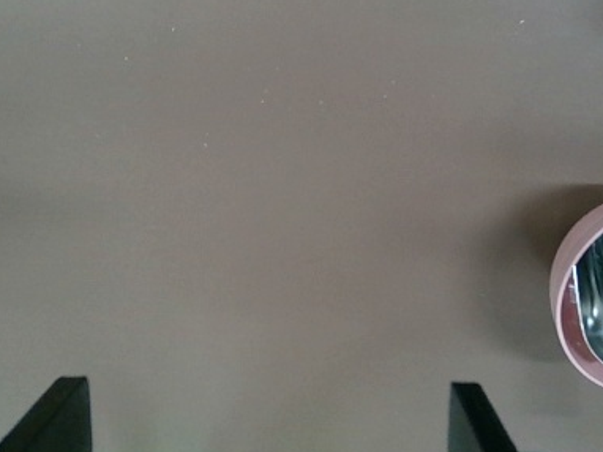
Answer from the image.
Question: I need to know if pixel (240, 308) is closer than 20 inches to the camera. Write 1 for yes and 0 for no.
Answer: 0

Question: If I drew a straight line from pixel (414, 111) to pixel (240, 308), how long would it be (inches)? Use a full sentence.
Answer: distance from pixel (414, 111) to pixel (240, 308) is roughly 10.7 inches

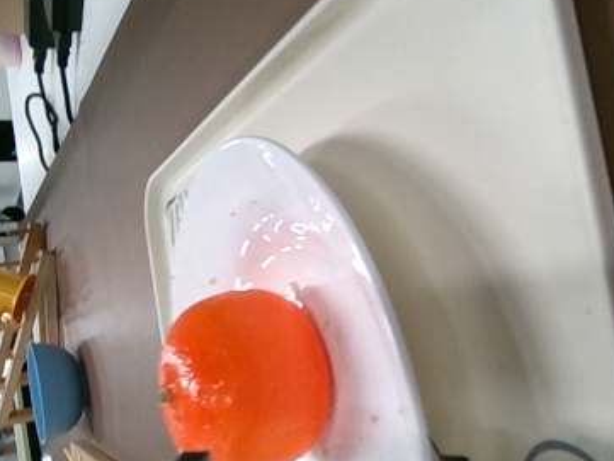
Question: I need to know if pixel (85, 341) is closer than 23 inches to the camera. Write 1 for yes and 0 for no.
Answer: 0

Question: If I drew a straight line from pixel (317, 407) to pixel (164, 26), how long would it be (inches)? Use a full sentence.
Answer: distance from pixel (317, 407) to pixel (164, 26) is roughly 10.9 inches

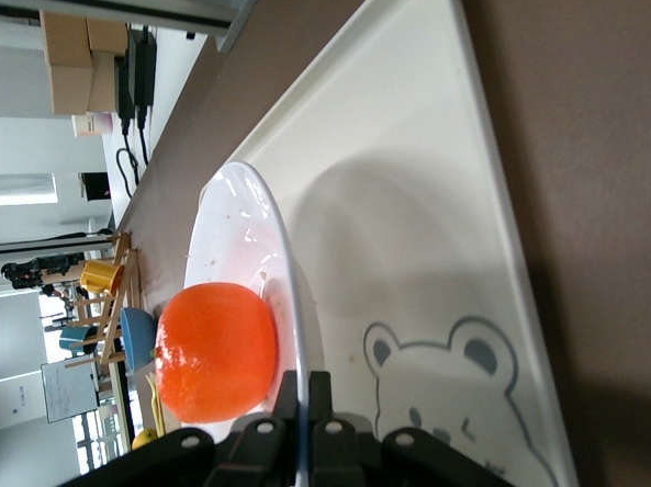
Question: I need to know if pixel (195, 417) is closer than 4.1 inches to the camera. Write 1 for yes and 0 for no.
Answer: 0

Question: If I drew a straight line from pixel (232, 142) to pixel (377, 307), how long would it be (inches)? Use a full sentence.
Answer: distance from pixel (232, 142) to pixel (377, 307) is roughly 9.1 inches

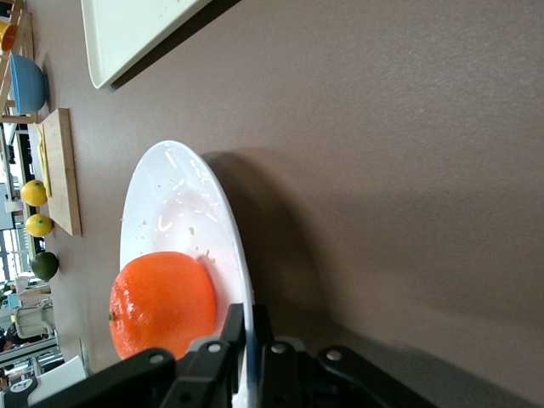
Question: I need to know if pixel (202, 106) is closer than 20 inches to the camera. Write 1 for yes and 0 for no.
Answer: 1

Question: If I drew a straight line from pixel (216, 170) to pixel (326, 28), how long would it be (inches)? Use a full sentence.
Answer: distance from pixel (216, 170) to pixel (326, 28) is roughly 4.6 inches

